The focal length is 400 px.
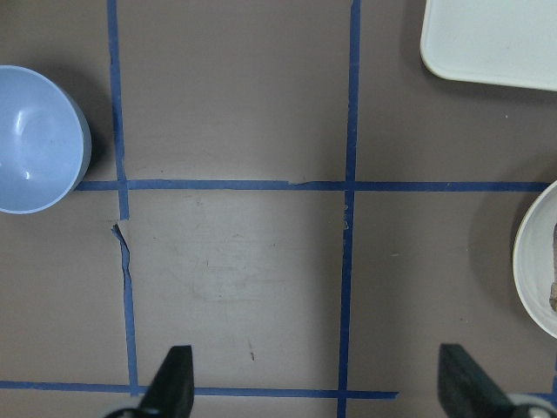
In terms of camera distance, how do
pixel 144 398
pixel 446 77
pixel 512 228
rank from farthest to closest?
pixel 512 228, pixel 446 77, pixel 144 398

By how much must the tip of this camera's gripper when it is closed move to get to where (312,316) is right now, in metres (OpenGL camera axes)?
(0.023, -0.060, -0.286)

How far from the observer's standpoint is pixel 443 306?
1.442 feet

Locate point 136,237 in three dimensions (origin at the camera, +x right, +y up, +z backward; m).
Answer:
(-0.157, -0.029, -0.437)

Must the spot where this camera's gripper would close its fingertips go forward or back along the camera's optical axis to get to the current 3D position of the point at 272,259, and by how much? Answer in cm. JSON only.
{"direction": "forward", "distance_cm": 27.6}

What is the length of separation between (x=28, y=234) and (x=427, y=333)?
452 millimetres

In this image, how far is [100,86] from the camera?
41.3 centimetres

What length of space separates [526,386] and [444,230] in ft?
0.68

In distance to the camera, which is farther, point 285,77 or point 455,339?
point 455,339

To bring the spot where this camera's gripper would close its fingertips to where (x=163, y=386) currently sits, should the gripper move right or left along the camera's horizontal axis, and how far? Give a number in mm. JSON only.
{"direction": "left", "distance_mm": 47}

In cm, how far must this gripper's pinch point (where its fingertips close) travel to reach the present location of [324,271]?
27.9

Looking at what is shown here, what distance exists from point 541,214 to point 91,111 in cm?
47.5

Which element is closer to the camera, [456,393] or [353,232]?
[456,393]

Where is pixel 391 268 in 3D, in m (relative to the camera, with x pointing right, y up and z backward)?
(0.119, -0.062, -0.434)

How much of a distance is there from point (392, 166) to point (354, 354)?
21.2cm

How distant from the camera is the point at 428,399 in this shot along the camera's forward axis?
45.8 centimetres

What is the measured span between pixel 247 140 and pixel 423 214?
199mm

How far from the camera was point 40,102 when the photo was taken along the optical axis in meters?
0.41

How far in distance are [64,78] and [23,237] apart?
178 millimetres

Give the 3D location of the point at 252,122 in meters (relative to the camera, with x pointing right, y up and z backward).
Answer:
(-0.029, 0.091, -0.414)

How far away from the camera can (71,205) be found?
434mm

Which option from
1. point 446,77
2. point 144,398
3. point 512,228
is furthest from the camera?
point 512,228

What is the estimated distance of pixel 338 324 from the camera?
0.45 meters

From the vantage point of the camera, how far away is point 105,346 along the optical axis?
459 mm

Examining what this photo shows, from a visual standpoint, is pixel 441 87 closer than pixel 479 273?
Yes

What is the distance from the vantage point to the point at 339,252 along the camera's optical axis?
1.422ft

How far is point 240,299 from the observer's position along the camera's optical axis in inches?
17.53
